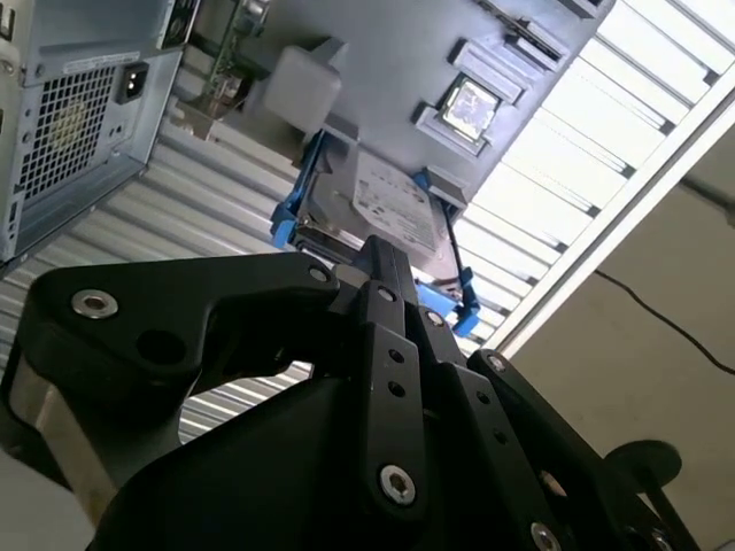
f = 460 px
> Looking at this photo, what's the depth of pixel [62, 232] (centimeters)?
26.0 centimeters
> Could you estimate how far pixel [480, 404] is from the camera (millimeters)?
88 millimeters
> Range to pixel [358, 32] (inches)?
11.9 inches
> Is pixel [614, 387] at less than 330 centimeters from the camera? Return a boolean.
true
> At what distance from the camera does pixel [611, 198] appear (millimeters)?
372 millimeters
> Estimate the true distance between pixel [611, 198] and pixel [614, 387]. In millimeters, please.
1427 millimeters
